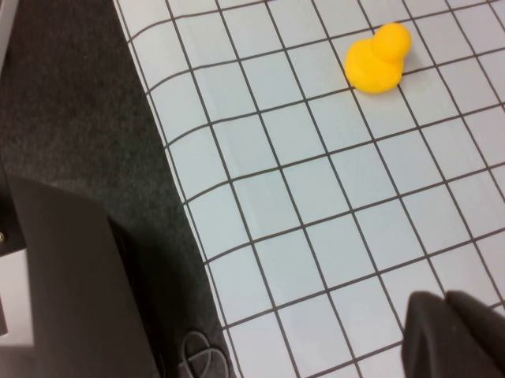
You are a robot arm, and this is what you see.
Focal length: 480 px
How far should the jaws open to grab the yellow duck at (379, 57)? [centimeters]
4.4
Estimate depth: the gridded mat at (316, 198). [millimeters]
362
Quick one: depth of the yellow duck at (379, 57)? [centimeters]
37.5
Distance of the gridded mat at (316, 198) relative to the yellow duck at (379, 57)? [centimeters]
12.2
